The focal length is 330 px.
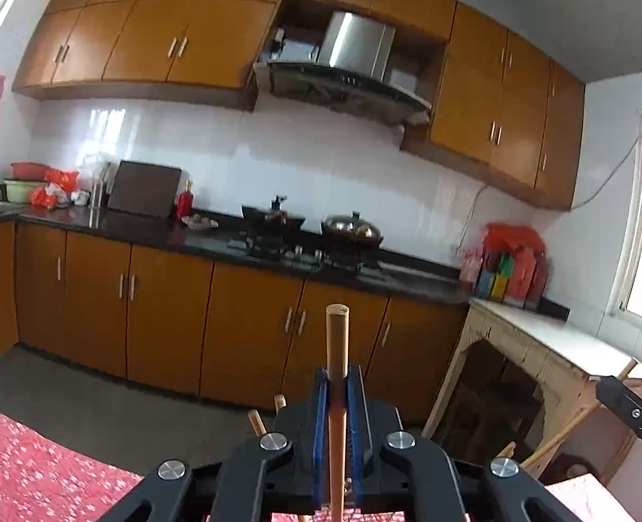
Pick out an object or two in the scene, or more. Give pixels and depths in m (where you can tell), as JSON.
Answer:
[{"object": "red flowered tablecloth", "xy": [17, 503]}, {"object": "wooden chopstick", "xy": [337, 428]}, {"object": "stove counter", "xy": [286, 251], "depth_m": 1.512}]

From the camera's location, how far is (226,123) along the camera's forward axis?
1712mm

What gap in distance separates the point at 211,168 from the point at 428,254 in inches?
54.28

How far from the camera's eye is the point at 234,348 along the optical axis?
4.447 feet

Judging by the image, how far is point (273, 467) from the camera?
6.9cm

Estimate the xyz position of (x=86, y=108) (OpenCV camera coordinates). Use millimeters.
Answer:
(-1505, -1020, 1565)

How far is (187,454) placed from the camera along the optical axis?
105.0 centimetres

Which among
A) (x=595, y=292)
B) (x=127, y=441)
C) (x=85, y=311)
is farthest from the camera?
(x=595, y=292)

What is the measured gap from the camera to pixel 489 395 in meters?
1.18

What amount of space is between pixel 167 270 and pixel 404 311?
1.02 meters

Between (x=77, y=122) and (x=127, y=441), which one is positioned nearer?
(x=127, y=441)

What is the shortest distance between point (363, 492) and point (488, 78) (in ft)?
6.46

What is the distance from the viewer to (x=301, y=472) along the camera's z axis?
0.07 metres

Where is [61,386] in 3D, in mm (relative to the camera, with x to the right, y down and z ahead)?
(-1232, 542, 1116)

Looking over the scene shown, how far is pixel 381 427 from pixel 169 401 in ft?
5.17

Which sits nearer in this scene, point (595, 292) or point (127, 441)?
point (127, 441)

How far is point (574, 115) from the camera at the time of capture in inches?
60.79

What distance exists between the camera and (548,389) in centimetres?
80.1
